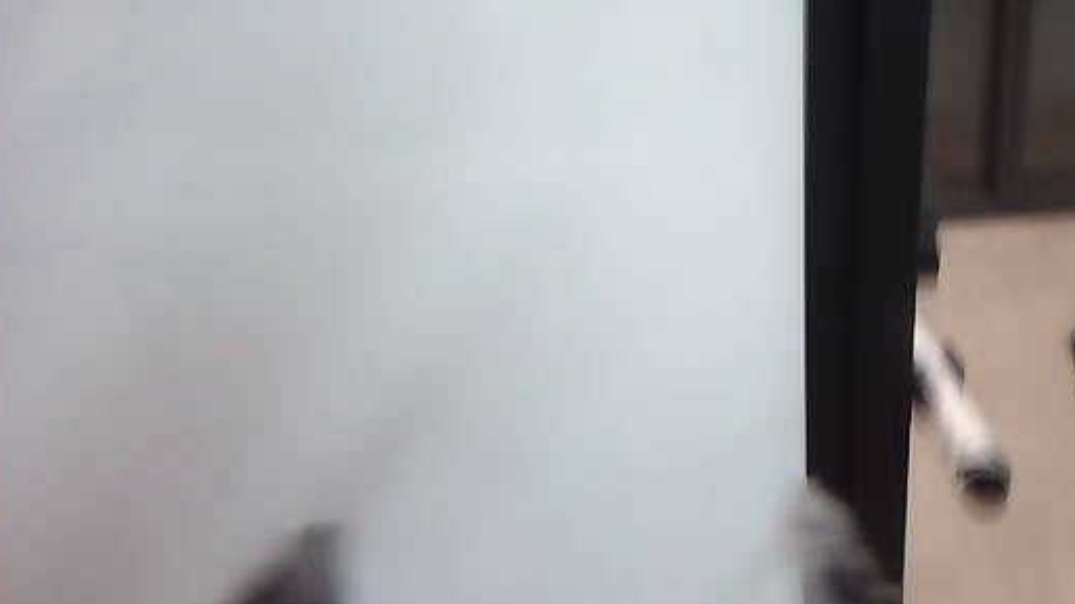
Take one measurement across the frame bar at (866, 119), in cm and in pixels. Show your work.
Physical size ≈ 3.7 cm
Edge pixels: (806, 118), (925, 121)
Apparent size = √((925 - 806)² + (121 - 118)²) = 119 px
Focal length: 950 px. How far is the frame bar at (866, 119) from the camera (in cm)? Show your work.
Depth = focal length · physical size / apparent size = 950 · 3.7 / 119 = 29.5 cm
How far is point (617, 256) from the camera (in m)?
0.335
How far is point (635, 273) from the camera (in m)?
0.338
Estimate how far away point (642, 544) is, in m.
0.388
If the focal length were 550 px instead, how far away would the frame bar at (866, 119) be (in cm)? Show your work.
Depth = focal length · physical size / apparent size = 550 · 3.7 / 119 = 17.1 cm
